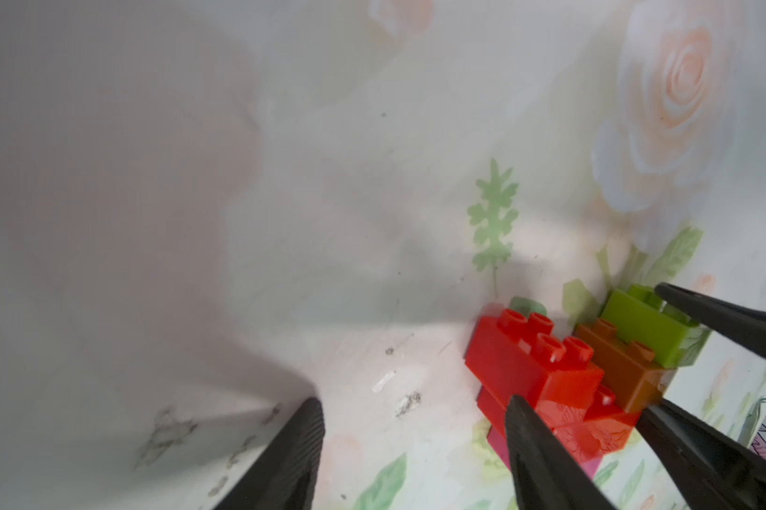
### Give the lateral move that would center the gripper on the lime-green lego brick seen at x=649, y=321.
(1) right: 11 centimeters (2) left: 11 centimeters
1

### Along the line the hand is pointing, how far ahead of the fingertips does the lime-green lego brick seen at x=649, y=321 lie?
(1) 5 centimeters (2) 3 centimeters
1

